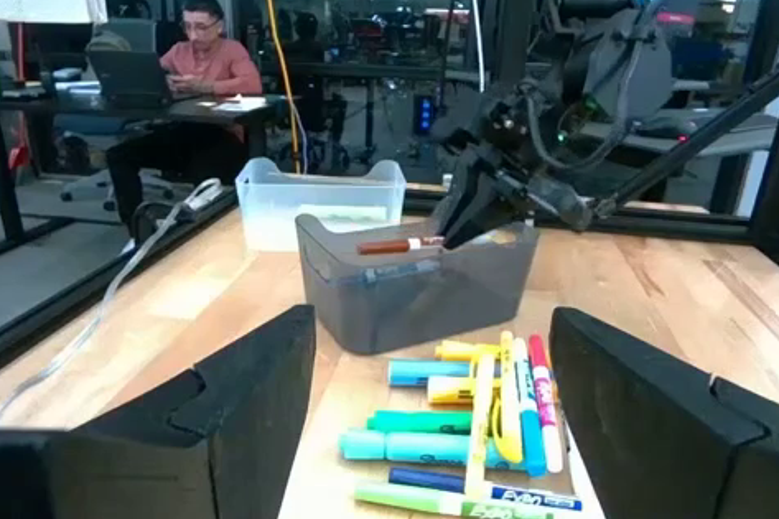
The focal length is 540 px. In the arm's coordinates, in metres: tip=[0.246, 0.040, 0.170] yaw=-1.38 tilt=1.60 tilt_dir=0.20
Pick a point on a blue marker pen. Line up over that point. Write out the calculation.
Blue marker pen: at (422, 448)
Going straight down, the gripper lands: below the picture
Offset right in the picture ≈ 0.019 m
Offset up in the picture ≈ 0.160 m
Picture right, in the arm's axes = (cos(yaw), sin(yaw)) = (cos(-1.38), sin(-1.38)) = (0.190, -0.982)
Picture up, in the arm's axes = (-sin(yaw), cos(yaw)) = (0.982, 0.190)
Move = offset right × picture right + offset up × picture up = 0.019 × (0.190, -0.982) + 0.160 × (0.982, 0.190) = (0.161, 0.012) m
Target = tip + move = (0.246, 0.040) + (0.161, 0.012) = (0.407, 0.052) m
Distance to move = √(0.161² + 0.012²) = 0.161 m
Lined up already (within 0.02 m)? 0.161 ≥ 0.02, so no
